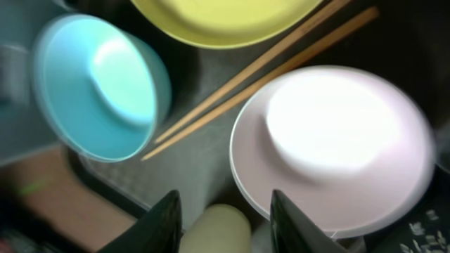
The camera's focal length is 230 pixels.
[request] Should you shift left or right to be lined up with the wooden chopstick at column 370, row 13? Reply in plain English.
[reply] The answer is right.
[request] As the gripper's camera sees it, which way, up or down, to aim at the wooden chopstick at column 370, row 13? Reply in plain English.
[reply] The gripper should go up.
[request] distance camera the wooden chopstick at column 370, row 13
Reply in plain English.
[reply] That's 0.156 metres.
